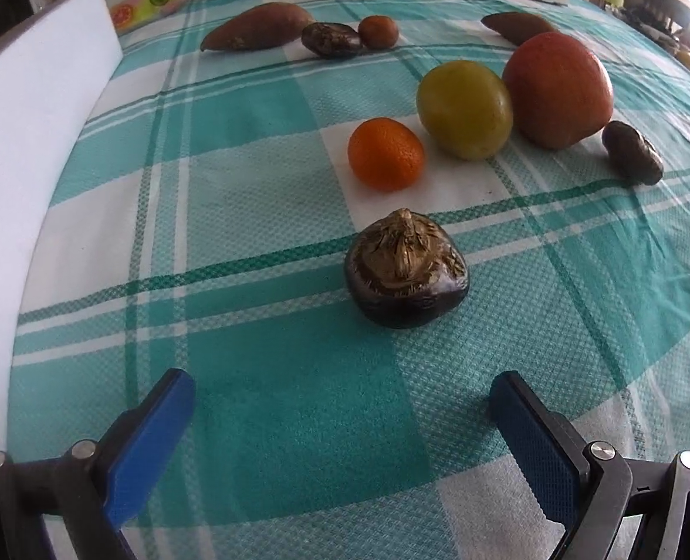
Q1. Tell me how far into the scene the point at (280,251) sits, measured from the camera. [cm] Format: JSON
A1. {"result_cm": 14.4}

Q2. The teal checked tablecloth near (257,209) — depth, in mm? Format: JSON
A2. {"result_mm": 156}

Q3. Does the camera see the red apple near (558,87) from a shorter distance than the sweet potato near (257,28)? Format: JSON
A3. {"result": true}

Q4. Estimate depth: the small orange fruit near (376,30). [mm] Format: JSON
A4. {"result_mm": 224}

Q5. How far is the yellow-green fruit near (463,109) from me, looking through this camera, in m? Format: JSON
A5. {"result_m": 0.143}

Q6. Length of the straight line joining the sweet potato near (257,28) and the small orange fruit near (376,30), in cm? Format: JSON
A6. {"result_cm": 9.5}

